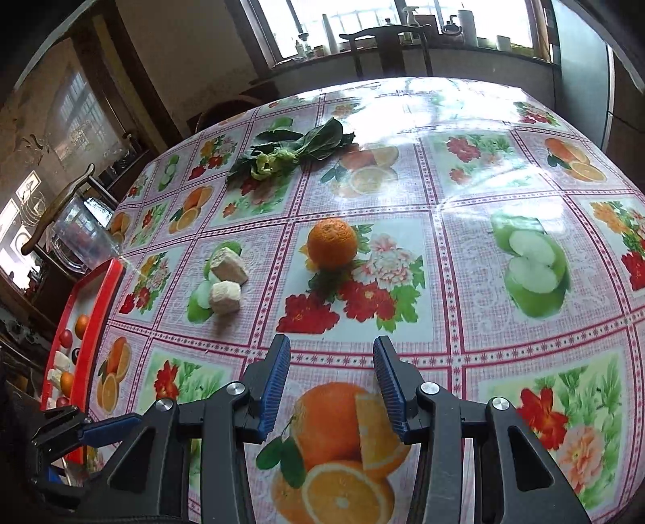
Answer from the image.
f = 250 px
From the viewpoint of this photo, the spot at pixel <456, 138> is 21.3cm away.
The estimated depth of the spot at pixel <222, 152> from the camera is 34.8cm.
Of the spot at pixel <178, 305> and the spot at pixel <392, 332>, the shallower in depth is the spot at pixel <392, 332>.
From the viewpoint of this photo, the spot at pixel <246, 296> is 18.4cm away.
The estimated depth of the spot at pixel <496, 261> from the camera is 13.3cm.
The depth of the spot at pixel <293, 89> is 119.1cm.
